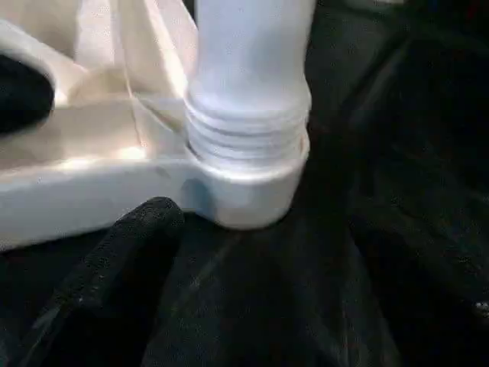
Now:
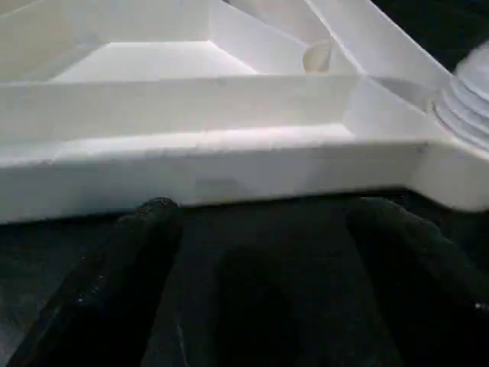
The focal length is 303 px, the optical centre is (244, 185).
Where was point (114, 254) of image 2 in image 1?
on the gripper
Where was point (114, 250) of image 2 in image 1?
on the gripper
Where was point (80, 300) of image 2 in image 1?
on the gripper
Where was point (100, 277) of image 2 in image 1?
on the gripper
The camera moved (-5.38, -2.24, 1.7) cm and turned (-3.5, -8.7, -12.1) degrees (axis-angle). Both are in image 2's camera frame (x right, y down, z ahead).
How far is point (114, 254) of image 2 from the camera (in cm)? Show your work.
In image 1: it moves with the camera, so can't triangulate
Depth ~ 6.8 cm
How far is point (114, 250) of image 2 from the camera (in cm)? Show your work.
In image 1: it moves with the camera, so can't triangulate
Depth ~ 7.0 cm
